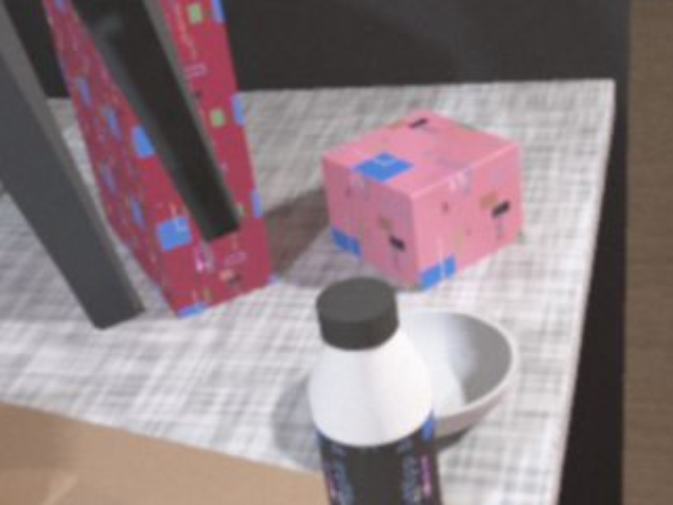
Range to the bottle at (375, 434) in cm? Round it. 42
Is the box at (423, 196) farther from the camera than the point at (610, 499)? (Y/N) N
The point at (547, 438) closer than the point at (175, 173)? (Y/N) N
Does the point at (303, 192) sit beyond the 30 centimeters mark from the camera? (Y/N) Y
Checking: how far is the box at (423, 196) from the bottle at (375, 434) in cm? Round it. 23
